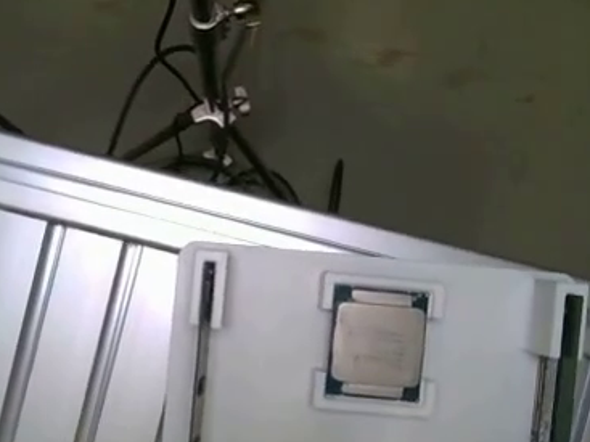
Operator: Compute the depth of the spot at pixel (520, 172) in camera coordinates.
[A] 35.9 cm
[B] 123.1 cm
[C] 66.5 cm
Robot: [B]
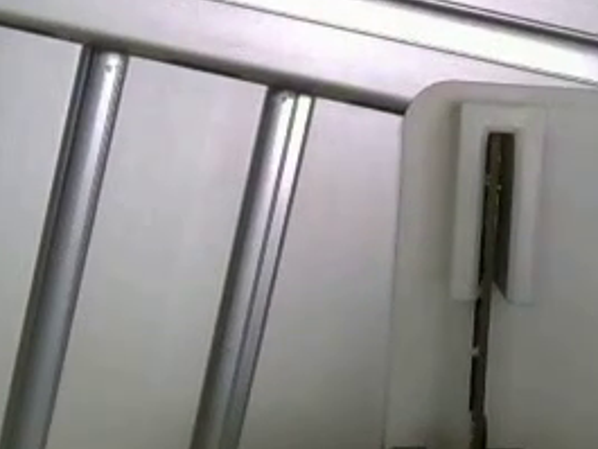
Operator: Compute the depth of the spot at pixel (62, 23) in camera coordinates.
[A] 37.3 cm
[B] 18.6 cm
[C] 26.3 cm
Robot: [B]
